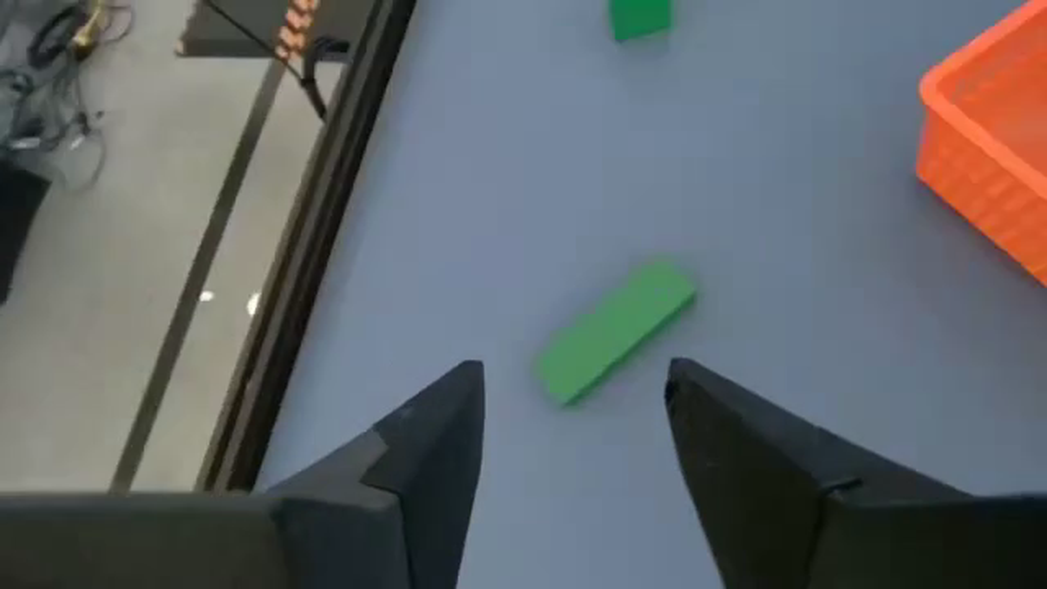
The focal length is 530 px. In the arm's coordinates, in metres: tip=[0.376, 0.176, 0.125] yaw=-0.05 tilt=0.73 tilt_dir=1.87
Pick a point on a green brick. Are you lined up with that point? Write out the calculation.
Green brick: pixel (617, 332)
Spot straight below the gripper: (642, 438)
Gap right in the picture ≈ -0.006 m
Gap up in the picture ≈ 0.042 m
Picture right, in the arm's axes = (cos(yaw), sin(yaw)) = (cos(-0.05), sin(-0.05)) = (0.999, -0.050)
Picture up, in the arm's axes = (-sin(yaw), cos(yaw)) = (0.050, 0.999)
Move = gap right × picture right + gap up × picture up = -0.006 × (0.999, -0.050) + 0.042 × (0.050, 0.999) = (-0.004, 0.042) m
Target = tip + move = (0.376, 0.176) + (-0.004, 0.042) = (0.372, 0.218) m
Distance to move = √((-0.004)² + 0.042²) = 0.042 m
Lined up (within 0.02 m)? 0.042 ≥ 0.02, so no
